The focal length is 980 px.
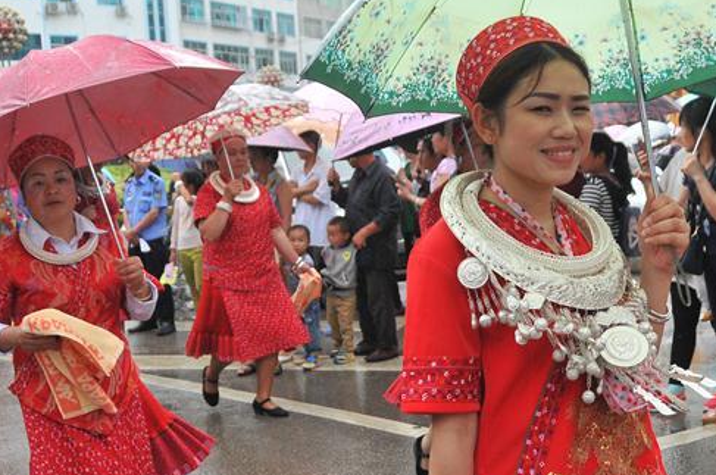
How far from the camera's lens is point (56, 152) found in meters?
3.83

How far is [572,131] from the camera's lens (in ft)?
6.10

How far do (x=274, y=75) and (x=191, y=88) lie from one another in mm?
11363

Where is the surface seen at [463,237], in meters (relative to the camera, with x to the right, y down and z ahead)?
(0.20, 0.00, 1.84)

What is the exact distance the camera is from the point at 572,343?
1.82 m

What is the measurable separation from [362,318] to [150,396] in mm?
4912

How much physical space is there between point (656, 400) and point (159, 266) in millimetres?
9271

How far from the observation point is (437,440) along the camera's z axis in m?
1.82

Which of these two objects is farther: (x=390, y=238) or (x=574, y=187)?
(x=390, y=238)

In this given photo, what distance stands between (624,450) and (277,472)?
3927mm

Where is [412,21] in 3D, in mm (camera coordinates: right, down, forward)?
(133, -518, 2399)

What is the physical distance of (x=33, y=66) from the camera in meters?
3.82

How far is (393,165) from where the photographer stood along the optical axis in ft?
46.6

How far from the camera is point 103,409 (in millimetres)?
3652

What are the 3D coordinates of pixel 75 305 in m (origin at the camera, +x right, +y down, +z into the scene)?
(-1.05, 0.26, 3.79)

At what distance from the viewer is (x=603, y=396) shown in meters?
1.87

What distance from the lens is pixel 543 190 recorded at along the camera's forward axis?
1.99 meters

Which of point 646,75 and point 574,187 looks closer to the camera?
point 646,75

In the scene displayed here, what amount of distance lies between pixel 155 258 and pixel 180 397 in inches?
122

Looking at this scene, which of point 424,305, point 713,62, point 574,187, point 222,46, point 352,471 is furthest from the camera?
point 222,46

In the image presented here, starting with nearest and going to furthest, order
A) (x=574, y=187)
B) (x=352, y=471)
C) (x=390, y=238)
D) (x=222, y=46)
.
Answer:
(x=574, y=187)
(x=352, y=471)
(x=390, y=238)
(x=222, y=46)

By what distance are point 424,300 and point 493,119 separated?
39 cm
